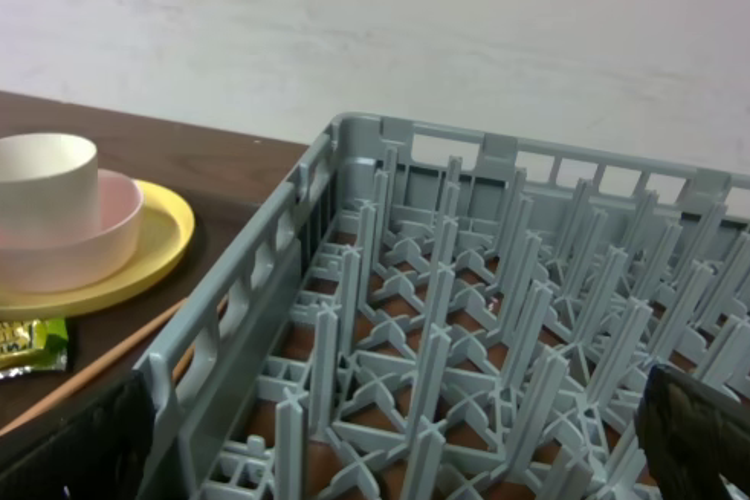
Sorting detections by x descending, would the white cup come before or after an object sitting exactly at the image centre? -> After.
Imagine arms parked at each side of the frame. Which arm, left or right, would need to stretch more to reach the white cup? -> Right.
